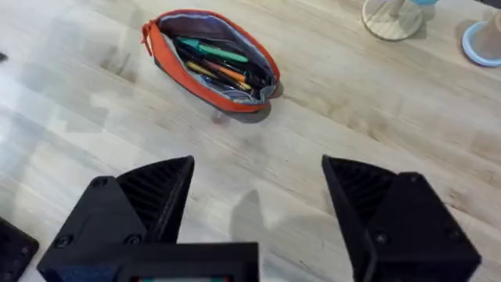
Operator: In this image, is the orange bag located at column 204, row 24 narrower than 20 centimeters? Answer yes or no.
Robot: yes
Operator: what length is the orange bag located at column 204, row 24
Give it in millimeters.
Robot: 205 millimeters
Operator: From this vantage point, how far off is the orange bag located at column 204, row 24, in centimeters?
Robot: 42.9 centimeters
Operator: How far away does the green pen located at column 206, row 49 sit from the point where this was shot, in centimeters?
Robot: 47.3 centimeters
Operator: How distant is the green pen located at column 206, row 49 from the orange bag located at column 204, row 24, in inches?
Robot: 2.0 inches
